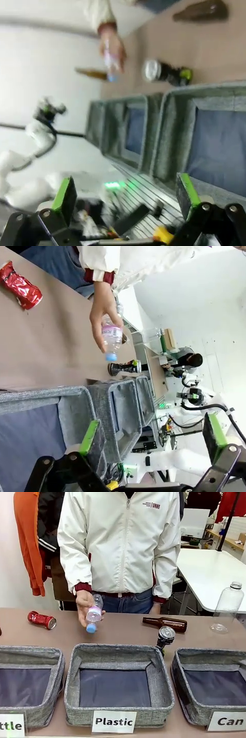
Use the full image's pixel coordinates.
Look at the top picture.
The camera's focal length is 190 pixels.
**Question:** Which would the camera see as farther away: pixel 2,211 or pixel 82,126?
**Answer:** pixel 2,211

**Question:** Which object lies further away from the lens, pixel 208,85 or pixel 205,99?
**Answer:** pixel 205,99

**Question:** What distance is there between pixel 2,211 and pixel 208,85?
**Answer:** 376.2 cm

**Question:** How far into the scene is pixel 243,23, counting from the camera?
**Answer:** 30.6 cm

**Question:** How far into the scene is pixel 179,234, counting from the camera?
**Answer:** 7.1 cm

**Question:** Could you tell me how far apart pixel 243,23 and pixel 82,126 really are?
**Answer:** 140.1 cm

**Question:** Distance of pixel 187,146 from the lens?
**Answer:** 42.6 cm

